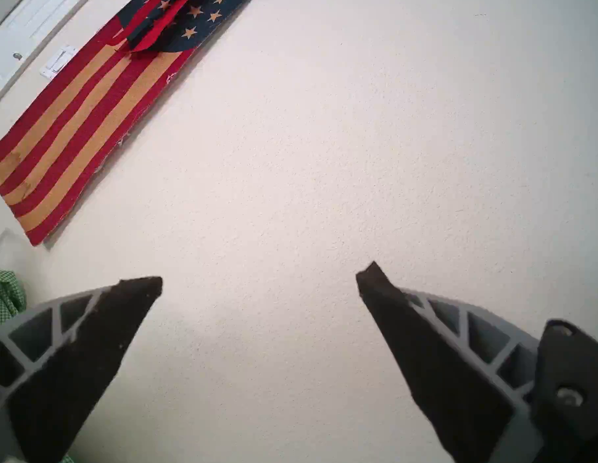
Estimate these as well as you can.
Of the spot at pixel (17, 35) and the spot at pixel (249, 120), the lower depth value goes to the spot at pixel (249, 120).
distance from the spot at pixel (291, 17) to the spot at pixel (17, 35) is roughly 127 cm
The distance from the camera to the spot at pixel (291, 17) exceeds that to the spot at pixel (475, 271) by 17 cm.
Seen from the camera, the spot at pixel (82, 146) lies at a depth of 57 cm.
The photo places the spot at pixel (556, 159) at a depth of 42 cm.
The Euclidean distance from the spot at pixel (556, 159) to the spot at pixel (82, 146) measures 82 cm.
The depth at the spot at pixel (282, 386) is 40 cm.
